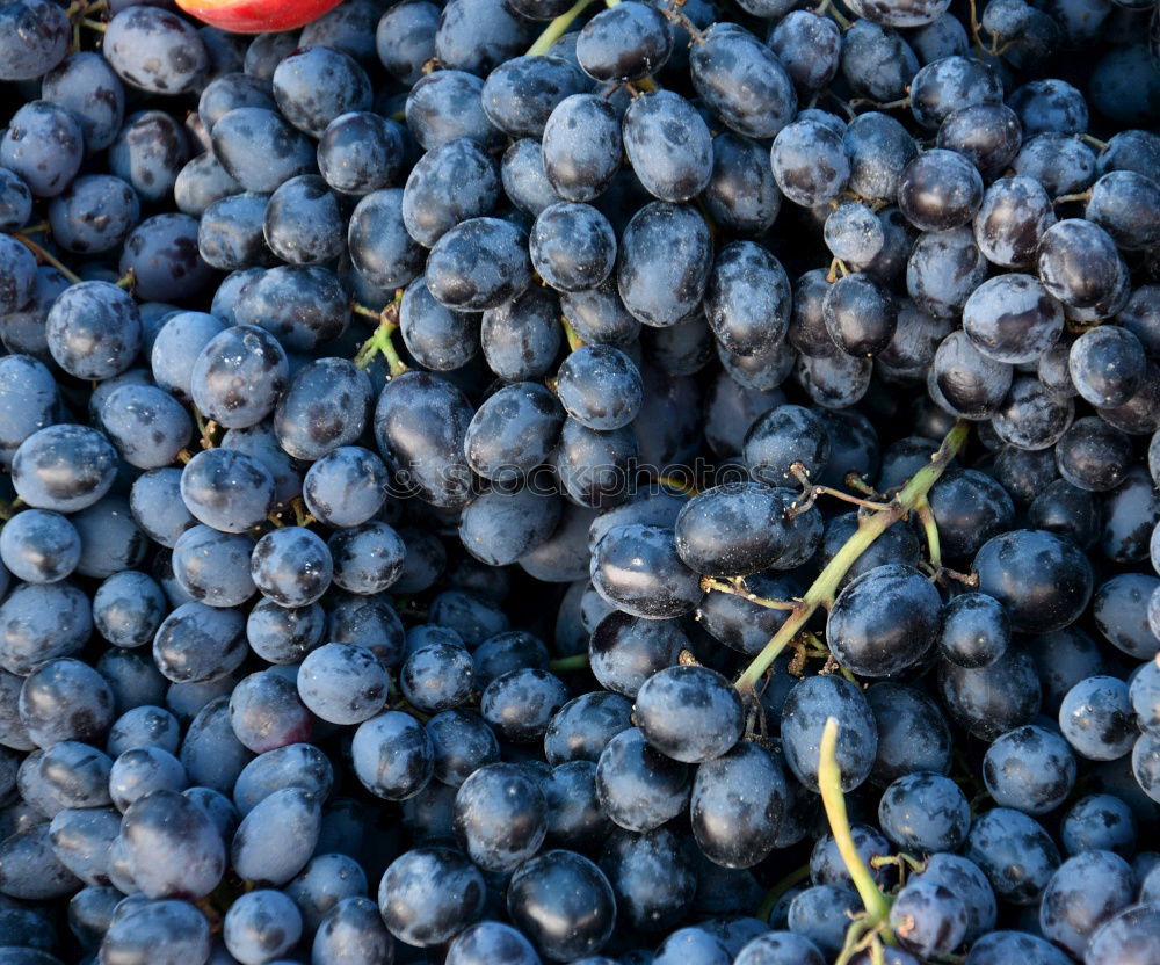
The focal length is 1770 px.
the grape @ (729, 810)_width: 1.6 cm
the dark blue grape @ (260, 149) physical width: 1.6 cm
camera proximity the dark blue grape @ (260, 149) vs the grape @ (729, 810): the grape
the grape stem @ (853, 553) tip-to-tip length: 6.4 cm
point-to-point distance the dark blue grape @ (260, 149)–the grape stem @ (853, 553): 14.3 cm
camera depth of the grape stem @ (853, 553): 32.4 cm
